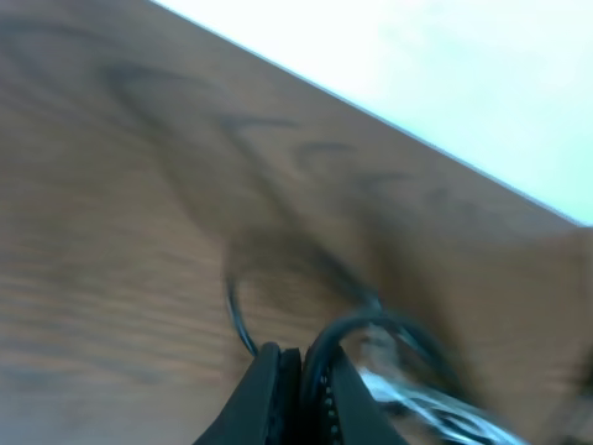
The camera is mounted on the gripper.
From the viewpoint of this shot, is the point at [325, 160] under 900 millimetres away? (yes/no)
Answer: yes
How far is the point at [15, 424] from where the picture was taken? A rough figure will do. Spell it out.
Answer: two hundred sixty-seven millimetres
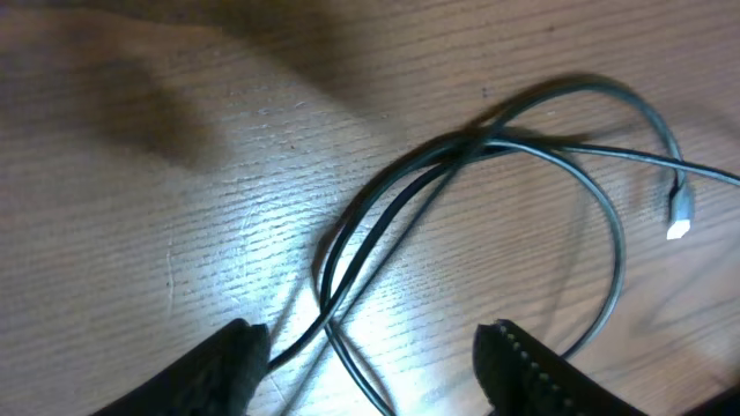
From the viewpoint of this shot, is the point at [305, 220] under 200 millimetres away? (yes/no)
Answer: yes
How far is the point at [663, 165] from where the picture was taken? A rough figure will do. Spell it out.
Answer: two hundred eleven millimetres
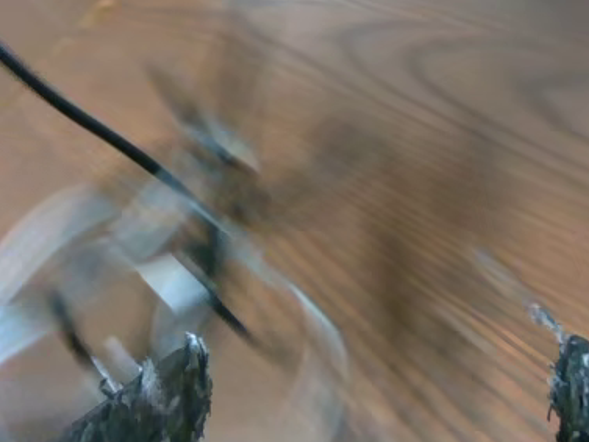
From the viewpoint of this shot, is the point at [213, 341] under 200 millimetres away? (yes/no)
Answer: no
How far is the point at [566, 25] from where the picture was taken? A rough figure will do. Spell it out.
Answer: three hundred thirty-nine millimetres
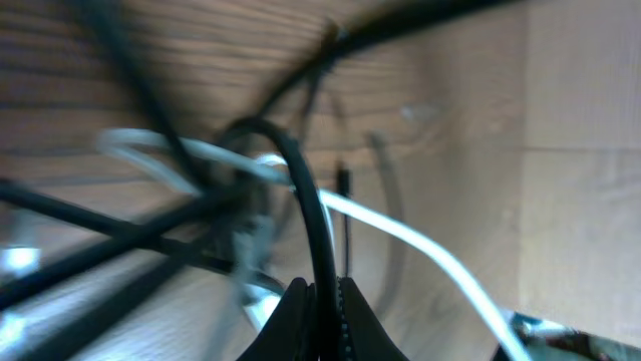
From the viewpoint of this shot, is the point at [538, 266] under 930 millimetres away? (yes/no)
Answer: yes
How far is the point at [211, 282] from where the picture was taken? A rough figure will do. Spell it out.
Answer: one hundred seventy-two millimetres
